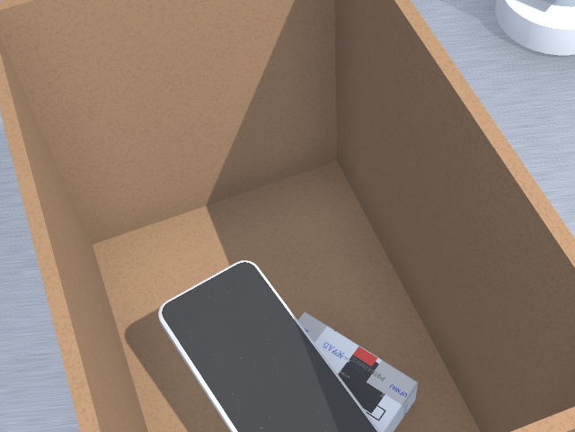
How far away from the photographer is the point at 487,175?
0.388 m

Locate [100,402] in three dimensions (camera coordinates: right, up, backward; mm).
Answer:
(-73, -72, -339)

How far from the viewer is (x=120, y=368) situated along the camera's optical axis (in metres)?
0.494

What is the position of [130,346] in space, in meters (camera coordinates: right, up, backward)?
(-0.102, -0.085, -0.570)

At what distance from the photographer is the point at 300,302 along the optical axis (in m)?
0.581

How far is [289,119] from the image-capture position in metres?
0.588

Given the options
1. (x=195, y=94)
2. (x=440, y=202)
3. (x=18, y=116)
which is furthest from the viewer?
(x=195, y=94)

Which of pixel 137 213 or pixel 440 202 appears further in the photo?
pixel 137 213

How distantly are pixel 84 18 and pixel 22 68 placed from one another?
0.148ft

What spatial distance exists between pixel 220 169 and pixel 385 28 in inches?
7.55

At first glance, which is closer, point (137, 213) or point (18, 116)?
point (18, 116)

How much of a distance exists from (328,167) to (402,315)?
0.130m

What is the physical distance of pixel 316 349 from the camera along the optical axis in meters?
0.517

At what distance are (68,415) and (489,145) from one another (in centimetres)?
32.2

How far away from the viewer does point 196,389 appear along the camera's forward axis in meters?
0.551

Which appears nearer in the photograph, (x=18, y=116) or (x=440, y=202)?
(x=18, y=116)

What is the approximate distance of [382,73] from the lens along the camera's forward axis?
18.86 inches

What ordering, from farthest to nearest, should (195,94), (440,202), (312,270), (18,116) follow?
(312,270) > (195,94) > (440,202) > (18,116)

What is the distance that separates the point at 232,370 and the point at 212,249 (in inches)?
4.84

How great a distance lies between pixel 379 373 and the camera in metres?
0.520

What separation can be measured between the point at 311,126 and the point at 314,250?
0.085 metres

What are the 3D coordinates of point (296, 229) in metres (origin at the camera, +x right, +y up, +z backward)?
(0.006, -0.010, -0.614)

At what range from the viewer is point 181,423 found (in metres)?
0.538
